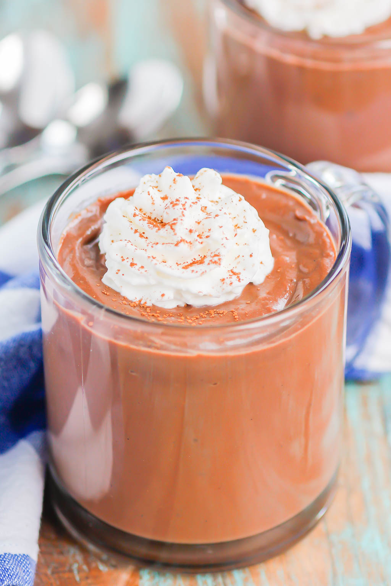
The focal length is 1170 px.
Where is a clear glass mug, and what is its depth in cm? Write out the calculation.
Position in the image: (193, 394)
Edge pixels: (181, 142), (199, 570)
Apparent size = √((199 − 181)² + (570 − 142)²) = 428 px
Real size ≈ 11.3 cm
Depth = focal length × real size ÷ apparent size = 1170 × 11.3 ÷ 428 = 30.9 cm
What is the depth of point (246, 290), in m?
0.306
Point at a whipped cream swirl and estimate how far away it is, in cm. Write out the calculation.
Position in the image: (183, 242)
Edge pixels: (99, 241), (269, 243)
Apparent size = √((269 − 99)² + (243 − 241)²) = 170 px
Real size ≈ 4.5 cm
Depth = focal length × real size ÷ apparent size = 1170 × 4.5 ÷ 170 = 31.0 cm
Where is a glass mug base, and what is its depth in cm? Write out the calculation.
Position in the image: (177, 551)
Edge pixels: (63, 525), (299, 539)
Apparent size = √((299 − 63)² + (539 − 525)²) = 236 px
Real size ≈ 6.7 cm
Depth = focal length × real size ÷ apparent size = 1170 × 6.7 ÷ 236 = 33.2 cm
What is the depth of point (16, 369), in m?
0.347
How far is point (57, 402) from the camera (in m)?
0.321
